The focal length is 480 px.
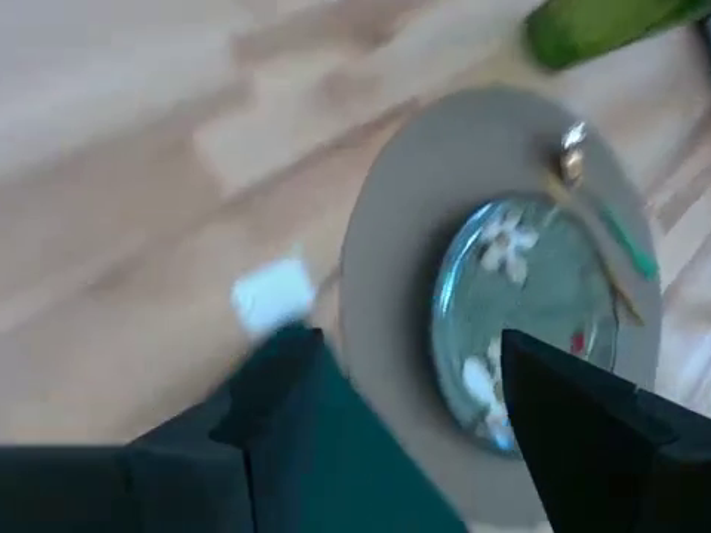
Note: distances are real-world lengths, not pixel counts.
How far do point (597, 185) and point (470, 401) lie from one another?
0.261 metres

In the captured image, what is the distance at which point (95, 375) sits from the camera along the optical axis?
26.1 centimetres

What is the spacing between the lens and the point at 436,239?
37.0cm

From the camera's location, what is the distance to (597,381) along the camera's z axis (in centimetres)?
7.6

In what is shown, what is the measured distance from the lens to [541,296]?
0.405 m

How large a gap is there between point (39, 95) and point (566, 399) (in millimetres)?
296

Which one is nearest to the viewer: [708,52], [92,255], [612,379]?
[612,379]

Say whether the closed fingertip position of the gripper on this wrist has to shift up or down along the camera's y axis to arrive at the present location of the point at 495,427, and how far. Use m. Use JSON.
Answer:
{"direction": "down", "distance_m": 0.106}

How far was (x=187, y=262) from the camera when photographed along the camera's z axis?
0.943ft

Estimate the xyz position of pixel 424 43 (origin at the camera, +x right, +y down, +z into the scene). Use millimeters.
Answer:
(55, -178, 381)

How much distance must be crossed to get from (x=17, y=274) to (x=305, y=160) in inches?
6.94

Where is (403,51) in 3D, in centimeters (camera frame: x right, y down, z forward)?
(3.7, -16.7, 37.1)

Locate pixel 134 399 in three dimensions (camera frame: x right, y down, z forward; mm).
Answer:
(-122, 74, 269)

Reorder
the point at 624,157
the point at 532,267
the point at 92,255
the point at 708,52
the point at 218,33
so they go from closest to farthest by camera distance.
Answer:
the point at 92,255 < the point at 218,33 < the point at 532,267 < the point at 624,157 < the point at 708,52

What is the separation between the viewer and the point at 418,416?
34.9 cm

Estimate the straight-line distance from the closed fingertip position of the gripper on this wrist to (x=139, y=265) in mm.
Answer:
217

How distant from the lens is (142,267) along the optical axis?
0.907 feet

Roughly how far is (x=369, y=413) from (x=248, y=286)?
0.117 metres

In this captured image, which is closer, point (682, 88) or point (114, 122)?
point (114, 122)

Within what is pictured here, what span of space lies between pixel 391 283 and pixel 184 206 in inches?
5.87

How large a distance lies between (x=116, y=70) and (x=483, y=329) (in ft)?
0.991

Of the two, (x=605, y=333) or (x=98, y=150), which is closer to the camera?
(x=98, y=150)

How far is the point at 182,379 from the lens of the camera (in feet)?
0.921

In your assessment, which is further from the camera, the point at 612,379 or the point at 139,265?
the point at 139,265

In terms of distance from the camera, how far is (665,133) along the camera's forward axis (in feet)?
1.729

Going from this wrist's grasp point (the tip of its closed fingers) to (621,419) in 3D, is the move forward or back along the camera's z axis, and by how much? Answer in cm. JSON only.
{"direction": "back", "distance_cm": 4.5}

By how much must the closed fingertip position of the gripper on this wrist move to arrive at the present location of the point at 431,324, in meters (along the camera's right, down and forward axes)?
(0.040, 0.022, 0.231)
